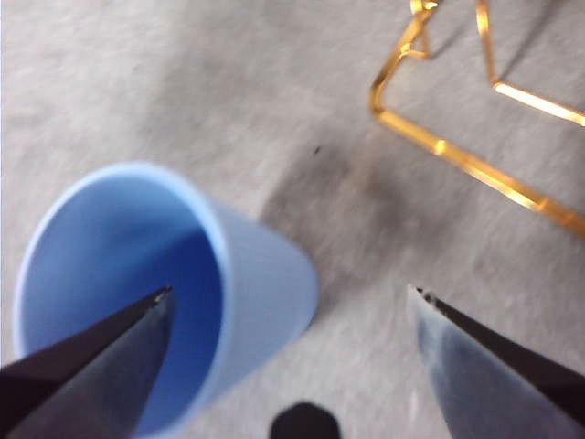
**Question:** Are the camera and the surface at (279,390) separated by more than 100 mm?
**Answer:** Yes.

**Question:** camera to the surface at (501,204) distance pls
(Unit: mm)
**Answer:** 183

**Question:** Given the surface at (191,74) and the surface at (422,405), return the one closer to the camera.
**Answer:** surface at (422,405)

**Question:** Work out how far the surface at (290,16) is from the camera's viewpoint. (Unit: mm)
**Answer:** 237

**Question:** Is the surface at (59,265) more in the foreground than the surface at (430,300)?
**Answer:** No.

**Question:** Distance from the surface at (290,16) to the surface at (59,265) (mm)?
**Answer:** 178

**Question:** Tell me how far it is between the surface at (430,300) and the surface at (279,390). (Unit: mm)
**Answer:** 120

